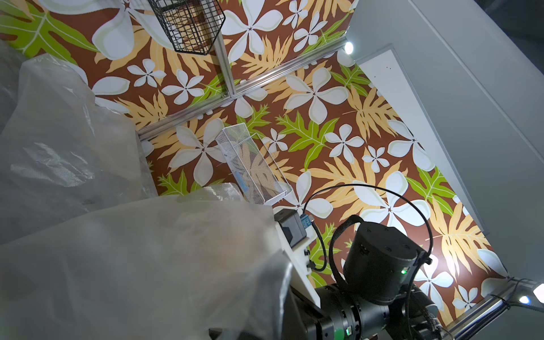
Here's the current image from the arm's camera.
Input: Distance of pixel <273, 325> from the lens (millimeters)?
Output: roughly 64 millimeters
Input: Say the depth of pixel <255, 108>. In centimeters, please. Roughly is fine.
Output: roughly 79 centimeters
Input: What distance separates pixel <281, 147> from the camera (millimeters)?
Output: roughly 741 millimeters
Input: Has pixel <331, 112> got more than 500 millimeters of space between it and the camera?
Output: yes
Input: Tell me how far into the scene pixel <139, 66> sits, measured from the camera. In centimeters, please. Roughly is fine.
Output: roughly 53 centimeters
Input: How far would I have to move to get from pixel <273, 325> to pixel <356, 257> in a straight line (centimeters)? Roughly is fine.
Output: roughly 18 centimeters
